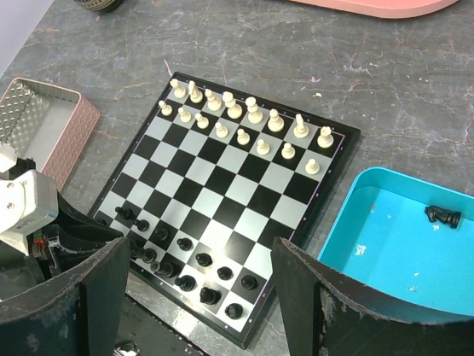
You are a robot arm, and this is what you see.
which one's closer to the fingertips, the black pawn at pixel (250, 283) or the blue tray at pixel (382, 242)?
the black pawn

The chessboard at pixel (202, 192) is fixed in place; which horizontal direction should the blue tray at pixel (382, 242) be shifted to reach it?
left

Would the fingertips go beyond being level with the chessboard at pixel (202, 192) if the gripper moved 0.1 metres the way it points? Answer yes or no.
no

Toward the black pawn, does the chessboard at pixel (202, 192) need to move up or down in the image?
down

